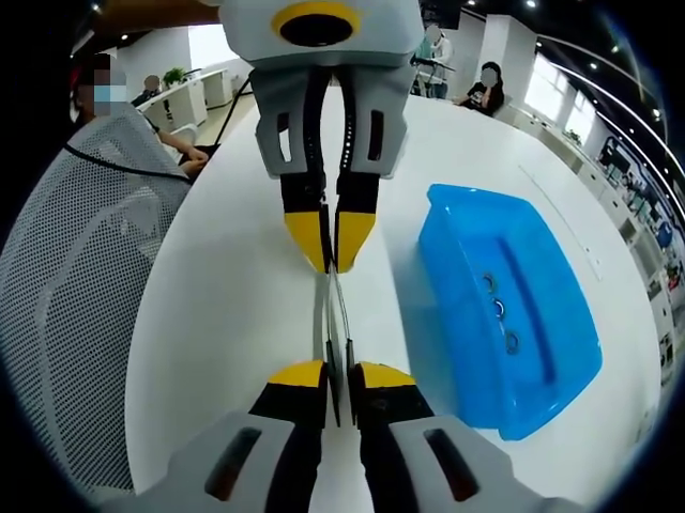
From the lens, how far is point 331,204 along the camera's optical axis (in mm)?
208

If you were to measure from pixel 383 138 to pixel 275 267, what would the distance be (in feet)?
0.38

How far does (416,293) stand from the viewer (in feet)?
0.52

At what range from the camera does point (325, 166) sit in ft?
0.82

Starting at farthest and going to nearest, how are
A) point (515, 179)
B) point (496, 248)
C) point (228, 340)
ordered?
point (515, 179) > point (496, 248) > point (228, 340)

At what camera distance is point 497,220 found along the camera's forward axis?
177 mm

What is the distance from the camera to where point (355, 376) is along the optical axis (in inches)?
3.71

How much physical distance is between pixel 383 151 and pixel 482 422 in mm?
155

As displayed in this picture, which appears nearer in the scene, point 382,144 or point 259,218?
point 382,144

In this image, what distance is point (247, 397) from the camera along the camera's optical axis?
106 mm

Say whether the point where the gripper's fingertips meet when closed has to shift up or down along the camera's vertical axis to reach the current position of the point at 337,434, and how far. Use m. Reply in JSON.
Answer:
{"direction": "down", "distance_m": 0.034}

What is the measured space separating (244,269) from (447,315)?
0.485 feet

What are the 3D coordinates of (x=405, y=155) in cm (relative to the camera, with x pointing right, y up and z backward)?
(8.3, 14.7, -28.3)

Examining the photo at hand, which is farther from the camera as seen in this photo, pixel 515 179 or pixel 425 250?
pixel 515 179

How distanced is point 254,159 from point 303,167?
0.19 meters

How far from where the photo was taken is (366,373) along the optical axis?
0.09 m

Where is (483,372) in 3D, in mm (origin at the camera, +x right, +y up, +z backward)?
(72, -58, -92)

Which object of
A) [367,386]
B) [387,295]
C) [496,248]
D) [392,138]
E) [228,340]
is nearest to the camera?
[367,386]

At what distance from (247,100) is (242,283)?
4.19 metres

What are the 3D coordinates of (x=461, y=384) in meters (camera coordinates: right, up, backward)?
(0.071, -0.075, -0.110)

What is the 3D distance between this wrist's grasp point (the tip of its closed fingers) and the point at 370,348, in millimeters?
15

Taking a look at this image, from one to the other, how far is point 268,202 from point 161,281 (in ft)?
0.41

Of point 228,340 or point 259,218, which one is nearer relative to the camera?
point 228,340

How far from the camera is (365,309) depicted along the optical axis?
14.7 cm

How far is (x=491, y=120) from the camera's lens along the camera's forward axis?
598mm

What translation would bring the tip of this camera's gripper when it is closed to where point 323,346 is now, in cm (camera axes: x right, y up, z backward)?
(-1.7, 1.0, -0.5)

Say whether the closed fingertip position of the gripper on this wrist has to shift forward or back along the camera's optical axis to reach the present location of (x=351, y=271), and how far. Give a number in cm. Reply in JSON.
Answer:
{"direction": "forward", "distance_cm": 3.8}
